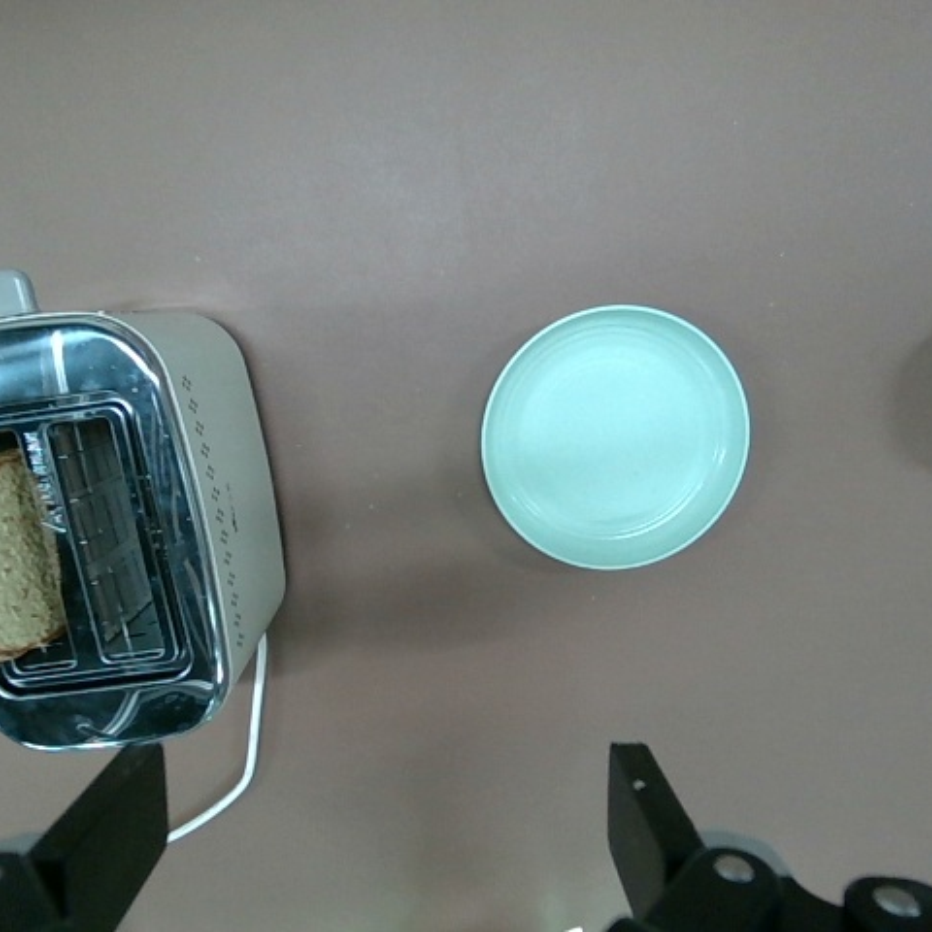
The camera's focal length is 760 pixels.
Input: Would a leftward sideways sweep of the gripper, in the camera's view, be the direction that could clip the toaster?
Output: yes
Input: If the camera image were accidentally flipped horizontally twice, which side of the gripper would the toaster be on, left or right?
Output: left
